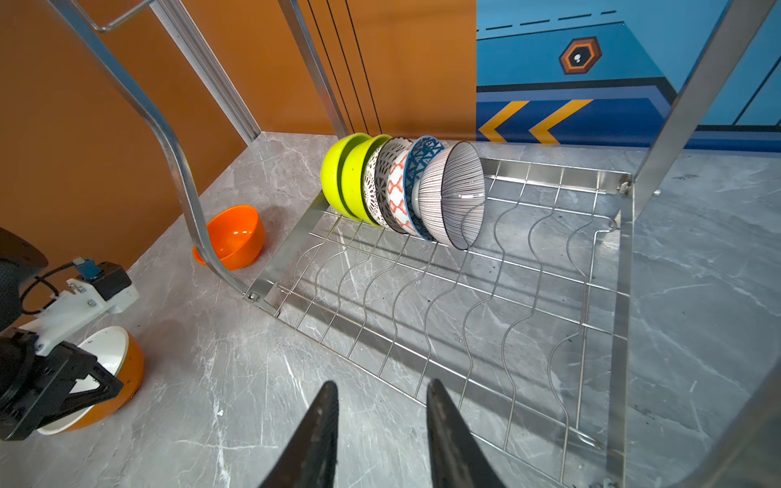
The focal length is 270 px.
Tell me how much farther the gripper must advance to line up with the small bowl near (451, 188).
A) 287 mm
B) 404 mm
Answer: A
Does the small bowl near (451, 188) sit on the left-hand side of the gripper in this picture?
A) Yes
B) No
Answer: B
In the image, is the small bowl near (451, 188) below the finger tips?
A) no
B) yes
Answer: A
